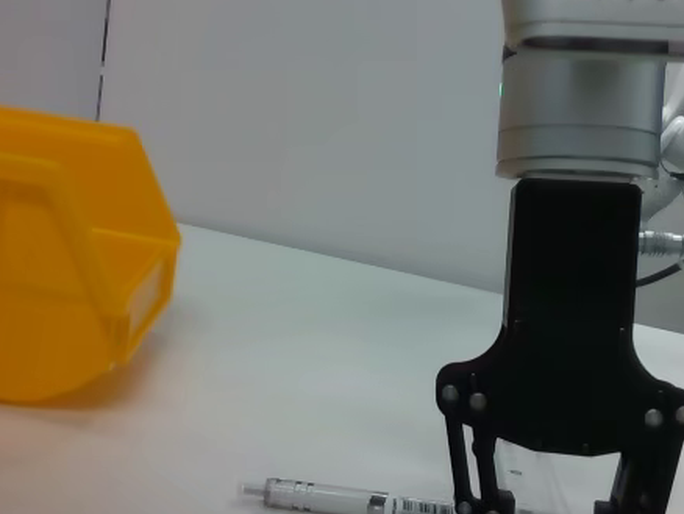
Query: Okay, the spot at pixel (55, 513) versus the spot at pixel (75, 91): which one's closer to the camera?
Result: The closer one is the spot at pixel (55, 513).
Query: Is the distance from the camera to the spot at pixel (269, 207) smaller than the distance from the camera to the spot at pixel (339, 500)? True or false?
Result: false
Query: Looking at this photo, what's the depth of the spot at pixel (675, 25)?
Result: 28.1 centimetres or so.
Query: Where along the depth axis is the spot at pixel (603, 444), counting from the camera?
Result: I'd estimate 31.1 centimetres.
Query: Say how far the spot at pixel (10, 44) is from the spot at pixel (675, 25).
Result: Approximately 68.8 centimetres.
